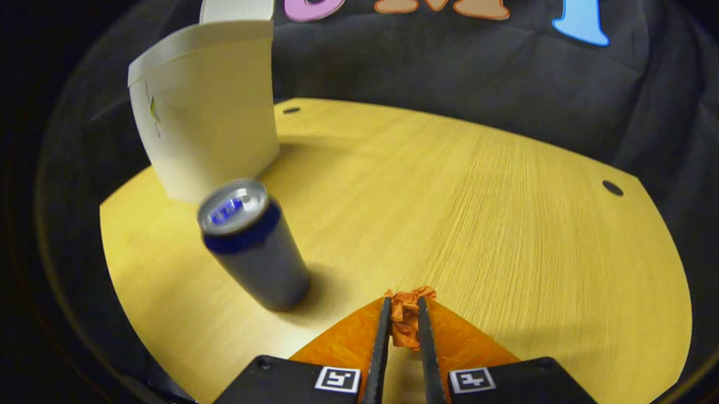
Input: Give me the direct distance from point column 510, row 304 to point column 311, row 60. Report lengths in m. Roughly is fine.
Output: 0.92 m
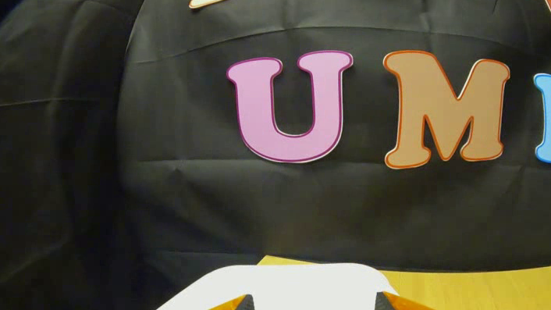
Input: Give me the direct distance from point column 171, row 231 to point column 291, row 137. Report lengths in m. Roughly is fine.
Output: 0.56 m
